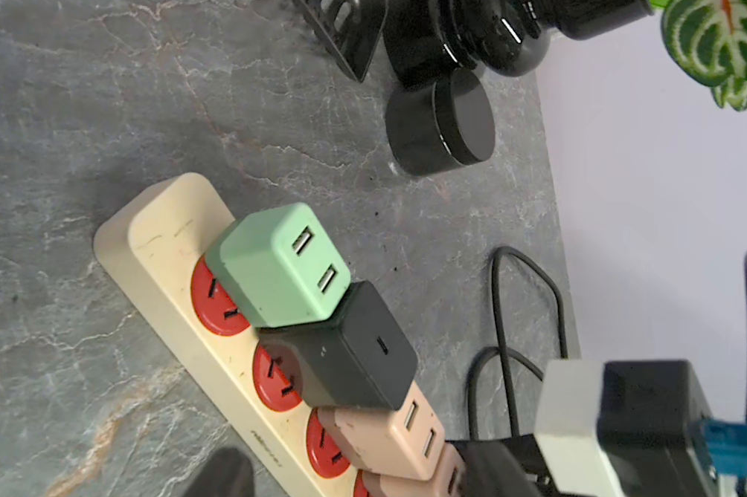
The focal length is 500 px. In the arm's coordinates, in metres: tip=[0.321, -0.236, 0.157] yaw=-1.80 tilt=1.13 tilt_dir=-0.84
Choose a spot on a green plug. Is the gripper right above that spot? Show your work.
Green plug: at (280, 262)
Where the gripper would land: (49, 437)
Error right in the picture ≈ 0.036 m
Error up in the picture ≈ 0.055 m
Picture right, in the arm's axes = (cos(yaw), sin(yaw)) = (cos(-1.80), sin(-1.80)) = (-0.227, -0.974)
Picture up, in the arm's axes = (-sin(yaw), cos(yaw)) = (0.974, -0.227)
Move = error right · picture right + error up · picture up = 0.036 · (-0.227, -0.974) + 0.055 · (0.974, -0.227) = (0.045, -0.048) m
Target = tip + move = (0.321, -0.236) + (0.045, -0.048) = (0.366, -0.284) m
Length of the move = √(0.045² + (-0.048)²) = 0.066 m
Lined up (within 0.02 m)? 0.066 ≥ 0.02, so no
